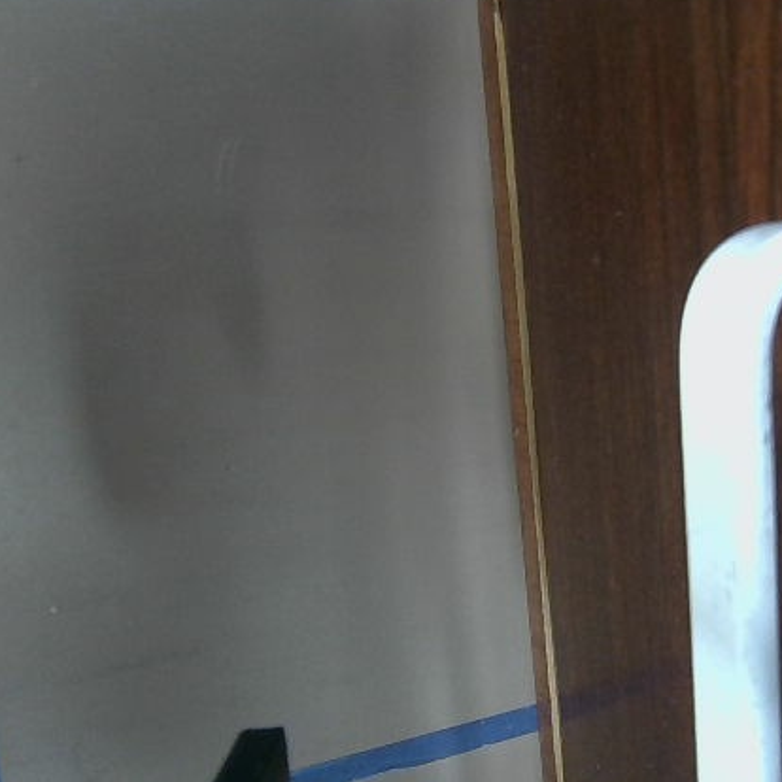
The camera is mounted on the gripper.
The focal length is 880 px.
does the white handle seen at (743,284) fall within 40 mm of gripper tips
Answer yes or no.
no
